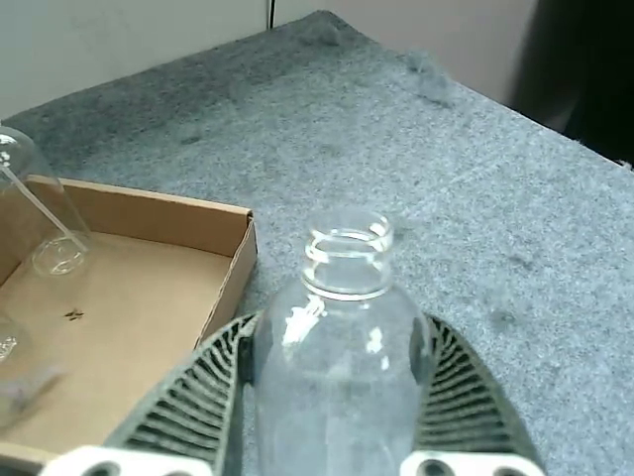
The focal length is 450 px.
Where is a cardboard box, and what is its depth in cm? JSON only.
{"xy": [163, 278], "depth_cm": 29.2}
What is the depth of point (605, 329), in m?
0.273
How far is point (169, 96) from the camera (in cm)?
43.1
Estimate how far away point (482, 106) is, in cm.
43.6
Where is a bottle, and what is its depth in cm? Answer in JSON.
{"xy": [342, 342], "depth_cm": 10.7}
